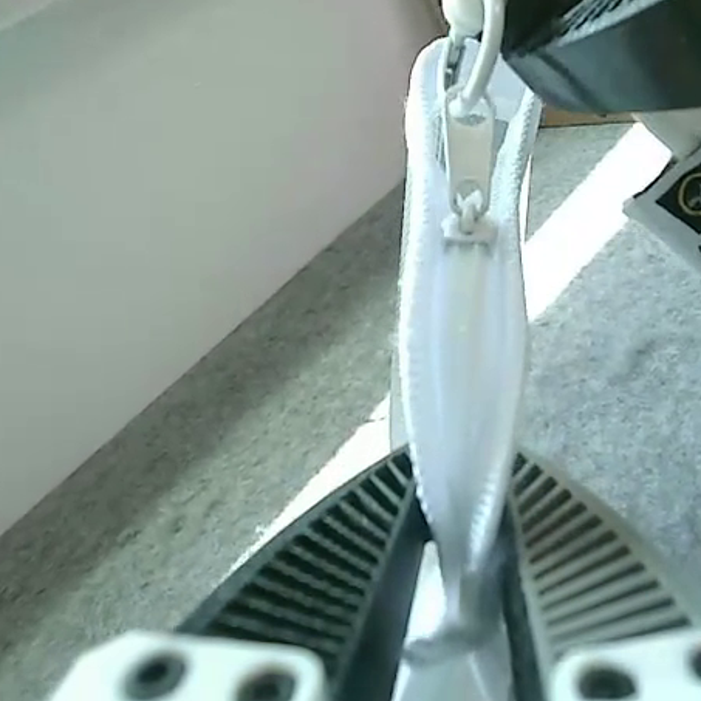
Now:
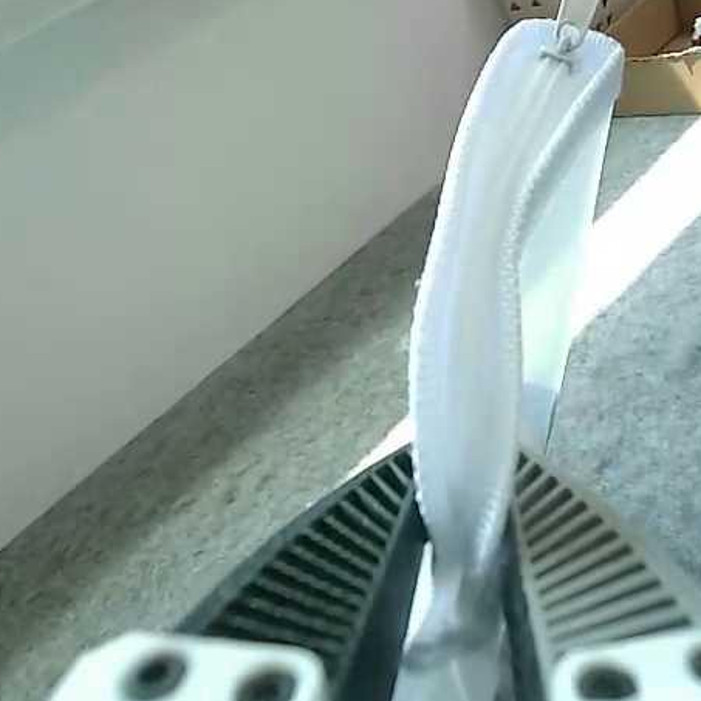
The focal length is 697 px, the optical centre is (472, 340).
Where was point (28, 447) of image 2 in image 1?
out of view
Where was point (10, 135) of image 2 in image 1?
out of view
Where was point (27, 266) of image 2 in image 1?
out of view
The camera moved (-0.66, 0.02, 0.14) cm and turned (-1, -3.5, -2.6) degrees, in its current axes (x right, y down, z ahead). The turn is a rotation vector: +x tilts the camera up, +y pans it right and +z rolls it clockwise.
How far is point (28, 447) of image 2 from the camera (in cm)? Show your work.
Match in image 1: out of view, so can't triangulate
Depth by eye ≈ 49.4 cm
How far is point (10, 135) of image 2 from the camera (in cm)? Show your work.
Match in image 1: out of view, so can't triangulate
Depth by eye ≈ 44.3 cm
